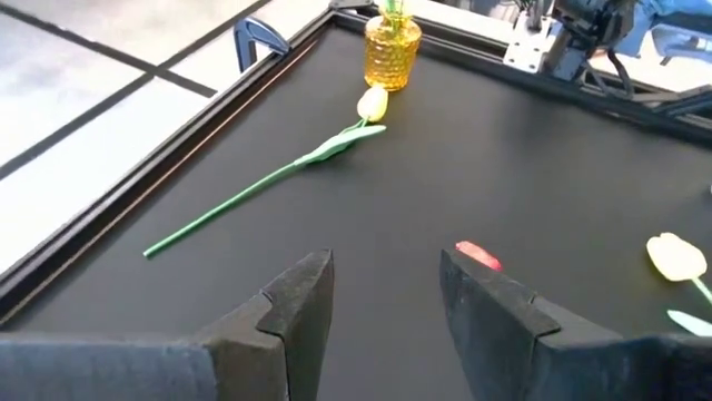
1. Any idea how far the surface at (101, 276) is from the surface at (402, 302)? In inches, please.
about 10.3 inches
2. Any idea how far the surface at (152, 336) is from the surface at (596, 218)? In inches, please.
about 17.5 inches
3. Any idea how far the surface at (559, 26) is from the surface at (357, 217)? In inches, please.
about 15.7 inches
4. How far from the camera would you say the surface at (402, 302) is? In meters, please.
about 0.315 meters
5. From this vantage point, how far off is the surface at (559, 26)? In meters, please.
about 0.491 meters
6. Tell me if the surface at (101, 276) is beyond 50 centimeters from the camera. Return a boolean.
false
